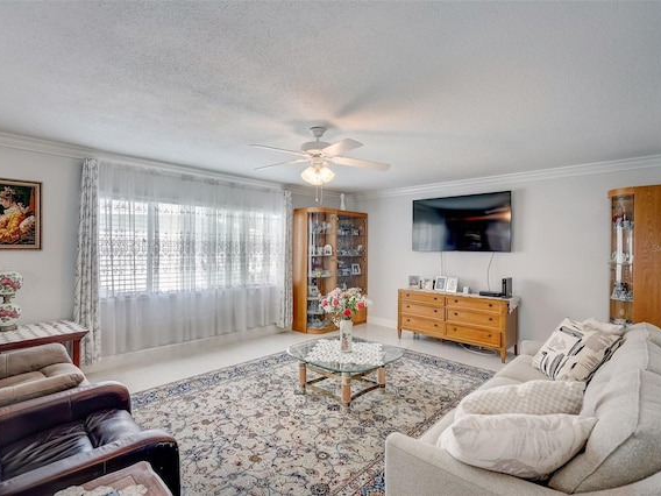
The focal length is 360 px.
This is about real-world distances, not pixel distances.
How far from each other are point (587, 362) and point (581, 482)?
60.4 inches

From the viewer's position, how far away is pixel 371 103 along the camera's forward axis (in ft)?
8.18

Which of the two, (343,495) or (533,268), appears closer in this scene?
(343,495)

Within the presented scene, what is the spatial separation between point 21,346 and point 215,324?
90.0 inches

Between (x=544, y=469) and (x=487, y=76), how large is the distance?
6.48 ft

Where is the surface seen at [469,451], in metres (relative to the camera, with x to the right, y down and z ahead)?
(0.48, 0.70, 1.24)

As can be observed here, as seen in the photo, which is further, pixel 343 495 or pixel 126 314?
pixel 126 314

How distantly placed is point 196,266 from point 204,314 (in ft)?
2.26

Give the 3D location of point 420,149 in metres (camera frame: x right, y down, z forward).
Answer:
(0.92, -1.01, 3.68)

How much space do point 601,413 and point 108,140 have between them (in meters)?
4.10

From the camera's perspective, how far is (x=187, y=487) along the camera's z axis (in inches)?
81.0

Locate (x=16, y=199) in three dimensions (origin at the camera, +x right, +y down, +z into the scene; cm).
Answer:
(-303, -47, 337)

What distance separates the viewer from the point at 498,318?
14.9ft

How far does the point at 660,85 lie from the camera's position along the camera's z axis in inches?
88.0

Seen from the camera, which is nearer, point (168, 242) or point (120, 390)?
point (120, 390)

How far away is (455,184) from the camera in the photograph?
548cm

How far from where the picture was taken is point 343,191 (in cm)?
656

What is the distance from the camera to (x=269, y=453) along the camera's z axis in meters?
2.41

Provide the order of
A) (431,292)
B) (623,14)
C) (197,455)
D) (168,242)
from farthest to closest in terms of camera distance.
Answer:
(431,292)
(168,242)
(197,455)
(623,14)

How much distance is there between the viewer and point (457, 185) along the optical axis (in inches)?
215

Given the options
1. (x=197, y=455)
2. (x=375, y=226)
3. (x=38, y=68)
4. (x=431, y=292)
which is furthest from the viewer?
(x=375, y=226)

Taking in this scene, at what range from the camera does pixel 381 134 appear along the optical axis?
3183 mm

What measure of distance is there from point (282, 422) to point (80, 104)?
281cm
